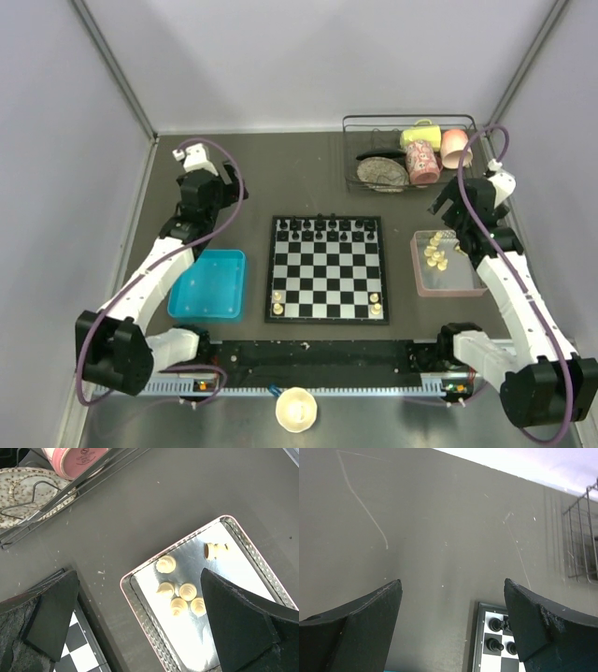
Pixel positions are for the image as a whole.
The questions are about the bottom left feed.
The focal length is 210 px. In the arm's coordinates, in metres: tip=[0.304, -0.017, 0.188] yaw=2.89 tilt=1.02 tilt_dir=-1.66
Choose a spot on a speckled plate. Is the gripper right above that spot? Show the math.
Speckled plate: pixel (5, 495)
Spot straight below the gripper: (166, 572)
Error right in the picture ~ -0.220 m
Error up in the picture ~ 0.106 m
Picture right, in the arm's axes = (cos(yaw), sin(yaw)) = (cos(2.89), sin(2.89)) = (-0.969, 0.249)
Picture up, in the arm's axes = (-sin(yaw), cos(yaw)) = (-0.249, -0.969)
Move = error right * picture right + error up * picture up = -0.220 * (-0.969, 0.249) + 0.106 * (-0.249, -0.969) = (0.187, -0.157) m
Goal = tip + move = (0.304, -0.017) + (0.187, -0.157) = (0.491, -0.174) m
Distance to move = sqrt(0.187**2 + (-0.157)**2) = 0.244 m
Lined up (within 0.02 m)? 0.244 >= 0.02, so no
